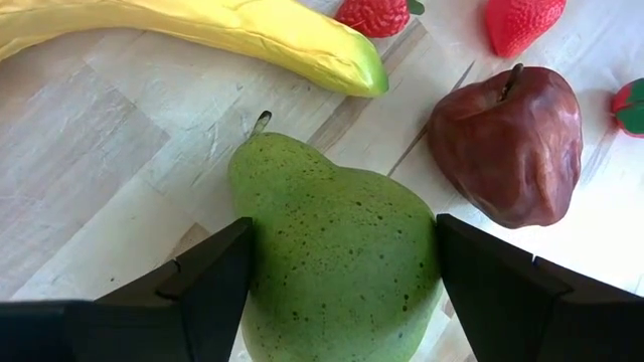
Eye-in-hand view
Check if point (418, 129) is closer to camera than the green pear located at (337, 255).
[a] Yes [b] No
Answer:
[b] No
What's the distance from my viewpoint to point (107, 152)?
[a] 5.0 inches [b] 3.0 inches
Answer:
[a] 5.0 inches
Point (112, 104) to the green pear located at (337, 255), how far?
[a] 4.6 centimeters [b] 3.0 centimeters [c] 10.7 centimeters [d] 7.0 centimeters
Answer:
[c] 10.7 centimeters
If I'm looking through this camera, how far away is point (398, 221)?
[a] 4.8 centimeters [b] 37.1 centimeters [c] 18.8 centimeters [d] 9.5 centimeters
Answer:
[d] 9.5 centimeters
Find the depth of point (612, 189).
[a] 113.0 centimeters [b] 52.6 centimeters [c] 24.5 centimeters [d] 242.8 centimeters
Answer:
[c] 24.5 centimeters
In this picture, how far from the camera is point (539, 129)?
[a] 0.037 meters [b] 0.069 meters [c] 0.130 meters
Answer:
[c] 0.130 meters
